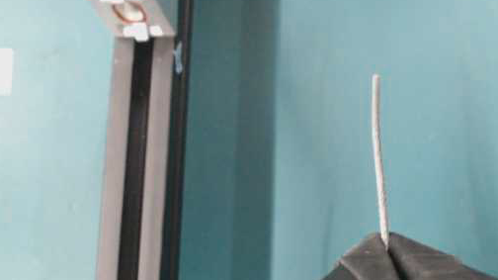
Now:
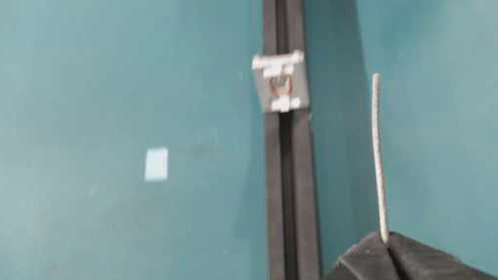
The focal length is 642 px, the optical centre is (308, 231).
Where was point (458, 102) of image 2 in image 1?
[392, 18]
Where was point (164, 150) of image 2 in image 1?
[10, 52]
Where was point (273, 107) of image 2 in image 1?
[125, 33]
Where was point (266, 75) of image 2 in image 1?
[103, 0]
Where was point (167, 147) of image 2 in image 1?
[13, 49]
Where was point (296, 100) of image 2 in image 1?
[157, 28]
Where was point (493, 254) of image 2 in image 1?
hidden
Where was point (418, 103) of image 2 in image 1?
[340, 14]
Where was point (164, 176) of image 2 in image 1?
[8, 88]
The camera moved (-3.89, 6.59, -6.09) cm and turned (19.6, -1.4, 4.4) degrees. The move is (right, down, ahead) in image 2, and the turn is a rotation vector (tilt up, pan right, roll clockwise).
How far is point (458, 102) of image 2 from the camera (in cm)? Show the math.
Match in image 1: (392, 18)
Lens distortion: small
Corrected for the turn = (392, 18) rotated by (-19.6, 1.4, -4.4) degrees = (396, 238)
Disparity in y = 238 - 102 = 136 px
Pixels from centre = 238 - 231 = 7 px
Depth = (focal length * move down - pixels from centre * move ahead) / disparity = (642 * 6.59 - 7 * (-6.09)) / 136 = (4230.78 - (-42.63)) / 136 = 4273.41 / 136 = 31.4 cm
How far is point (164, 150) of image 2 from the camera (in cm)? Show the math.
Match in image 1: (10, 52)
Lens distortion: small
Corrected for the turn = (10, 52) rotated by (-19.6, 1.4, -4.4) degrees = (33, 298)
Disparity in y = 298 - 150 = 148 px
Pixels from centre = 298 - 231 = 67 px
Depth = (focal length * move down - pixels from centre * move ahead) / disparity = (642 * 6.59 - 67 * (-6.09)) / 148 = (4230.78 - (-408.03)) / 148 = 4638.81 / 148 = 31.3 cm
